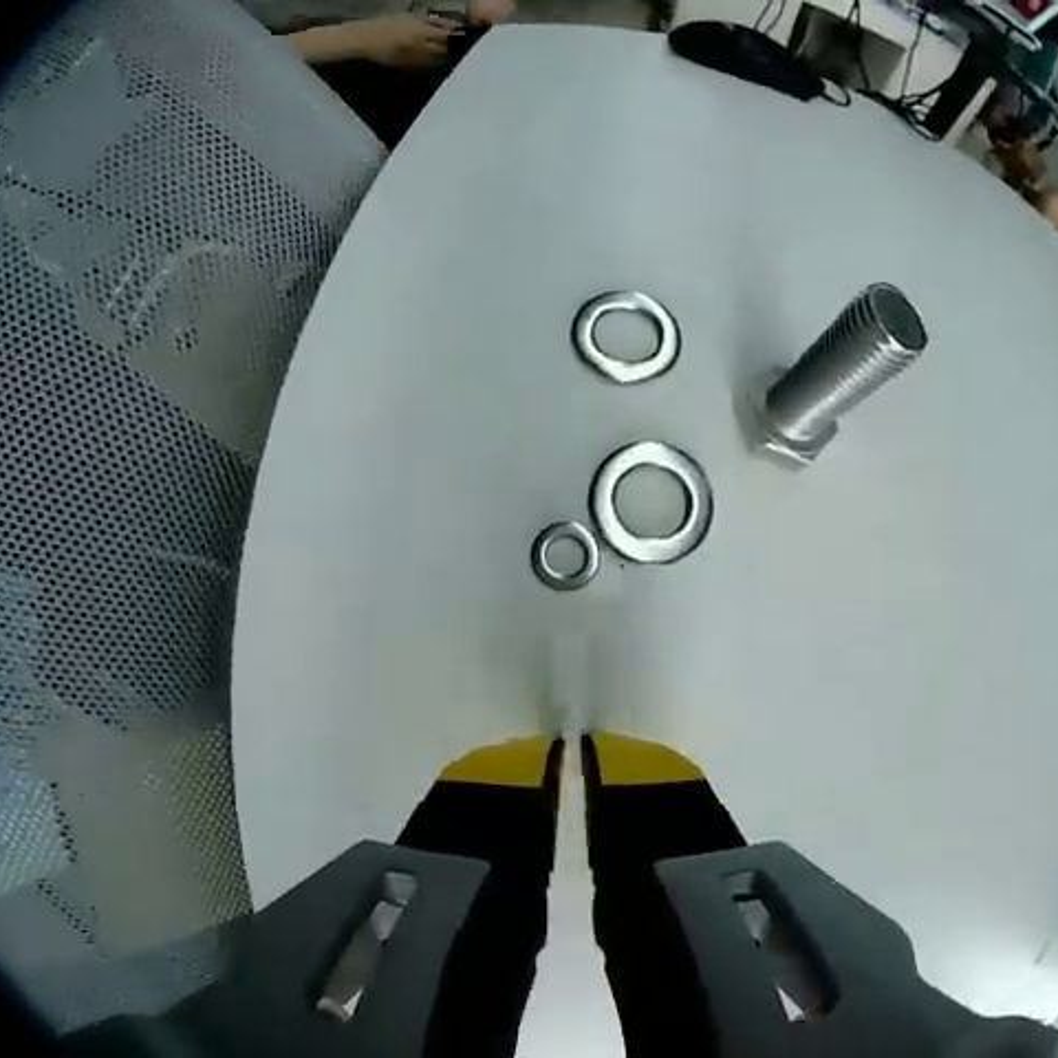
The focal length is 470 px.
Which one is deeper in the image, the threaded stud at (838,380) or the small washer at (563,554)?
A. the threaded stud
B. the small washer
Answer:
B
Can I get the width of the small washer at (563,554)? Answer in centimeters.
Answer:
1.9 cm
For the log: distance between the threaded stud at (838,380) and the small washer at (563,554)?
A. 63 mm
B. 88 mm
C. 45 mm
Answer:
B
